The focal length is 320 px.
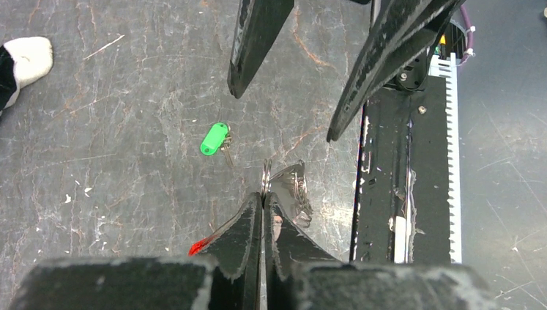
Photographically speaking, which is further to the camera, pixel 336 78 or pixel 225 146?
pixel 336 78

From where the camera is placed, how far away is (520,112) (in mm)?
450

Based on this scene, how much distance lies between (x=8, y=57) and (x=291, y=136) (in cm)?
39.8

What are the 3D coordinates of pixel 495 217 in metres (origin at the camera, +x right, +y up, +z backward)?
(0.275, -0.077, -0.394)

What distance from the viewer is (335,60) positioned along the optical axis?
473 mm

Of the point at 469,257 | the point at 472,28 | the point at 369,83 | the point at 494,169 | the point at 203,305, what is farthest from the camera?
the point at 472,28

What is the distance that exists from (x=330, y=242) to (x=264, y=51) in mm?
283

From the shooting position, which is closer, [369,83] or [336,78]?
[369,83]

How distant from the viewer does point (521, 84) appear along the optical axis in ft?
1.53

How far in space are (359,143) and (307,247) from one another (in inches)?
14.33

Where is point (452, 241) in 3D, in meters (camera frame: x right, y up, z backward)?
(0.215, -0.104, -0.381)

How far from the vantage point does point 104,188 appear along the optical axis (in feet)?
1.28

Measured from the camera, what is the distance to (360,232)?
0.38 m

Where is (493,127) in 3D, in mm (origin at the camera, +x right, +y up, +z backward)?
(304, 38, -440)

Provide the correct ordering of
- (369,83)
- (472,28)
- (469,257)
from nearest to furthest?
(369,83), (469,257), (472,28)

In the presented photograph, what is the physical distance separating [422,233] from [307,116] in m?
0.20

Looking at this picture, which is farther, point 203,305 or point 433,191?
point 433,191

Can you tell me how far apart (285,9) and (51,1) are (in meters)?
0.52

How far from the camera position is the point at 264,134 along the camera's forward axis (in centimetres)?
42.5

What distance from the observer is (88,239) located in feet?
1.20

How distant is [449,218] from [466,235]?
1.02 inches

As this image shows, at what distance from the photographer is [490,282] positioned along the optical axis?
366mm

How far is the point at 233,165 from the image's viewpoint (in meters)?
0.41
